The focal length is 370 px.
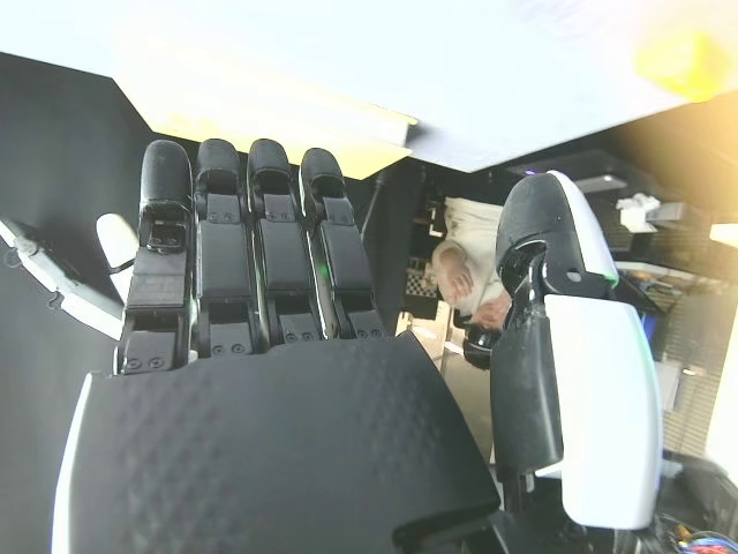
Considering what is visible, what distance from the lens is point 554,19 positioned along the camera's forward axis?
19.5 cm

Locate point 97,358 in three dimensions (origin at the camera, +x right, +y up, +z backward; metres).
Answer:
(-0.422, -0.091, -0.548)

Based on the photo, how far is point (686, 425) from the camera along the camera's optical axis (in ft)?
4.99

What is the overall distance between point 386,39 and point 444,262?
1080 mm

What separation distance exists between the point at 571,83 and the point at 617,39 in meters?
0.06

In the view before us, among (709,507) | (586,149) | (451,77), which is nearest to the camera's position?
(451,77)

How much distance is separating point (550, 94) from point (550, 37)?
6.8 centimetres

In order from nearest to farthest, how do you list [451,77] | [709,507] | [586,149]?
[451,77] < [709,507] < [586,149]

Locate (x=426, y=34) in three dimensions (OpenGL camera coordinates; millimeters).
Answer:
(33, 168, -228)

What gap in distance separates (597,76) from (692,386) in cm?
182.8

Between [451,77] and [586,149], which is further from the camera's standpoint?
[586,149]

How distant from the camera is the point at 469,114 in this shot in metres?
0.33

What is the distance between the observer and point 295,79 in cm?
30.7

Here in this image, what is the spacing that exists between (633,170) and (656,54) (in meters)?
0.71

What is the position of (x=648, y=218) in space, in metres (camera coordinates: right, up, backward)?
(0.717, 0.208, -0.934)

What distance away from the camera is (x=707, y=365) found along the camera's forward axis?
1453 mm

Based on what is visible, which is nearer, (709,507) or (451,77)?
(451,77)

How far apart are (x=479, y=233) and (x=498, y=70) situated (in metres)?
1.10

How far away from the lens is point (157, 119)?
0.45m

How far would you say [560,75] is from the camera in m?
0.25

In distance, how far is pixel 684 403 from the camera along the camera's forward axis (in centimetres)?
153.6

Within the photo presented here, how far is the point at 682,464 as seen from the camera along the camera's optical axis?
44.7 centimetres
